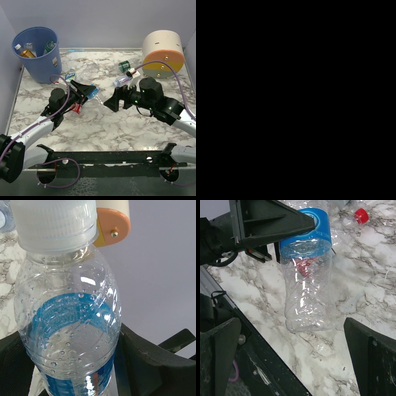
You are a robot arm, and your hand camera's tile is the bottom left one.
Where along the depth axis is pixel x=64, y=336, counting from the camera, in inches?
3.6 inches.
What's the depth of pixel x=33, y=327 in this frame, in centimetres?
9.1 centimetres.
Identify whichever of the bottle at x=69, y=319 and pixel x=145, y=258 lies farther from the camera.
Pixel x=145, y=258.
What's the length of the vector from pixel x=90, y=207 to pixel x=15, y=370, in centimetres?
8.6 centimetres.
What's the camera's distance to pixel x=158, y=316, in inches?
31.0 inches.
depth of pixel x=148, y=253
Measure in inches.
31.2 inches.
